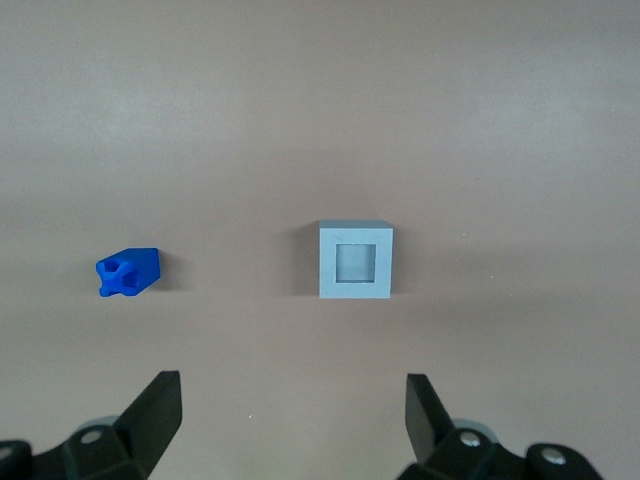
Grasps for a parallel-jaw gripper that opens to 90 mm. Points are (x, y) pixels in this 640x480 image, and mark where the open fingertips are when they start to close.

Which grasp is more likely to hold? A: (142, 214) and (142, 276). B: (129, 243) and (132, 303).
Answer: B

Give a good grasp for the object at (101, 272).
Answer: [[102, 249], [146, 298]]

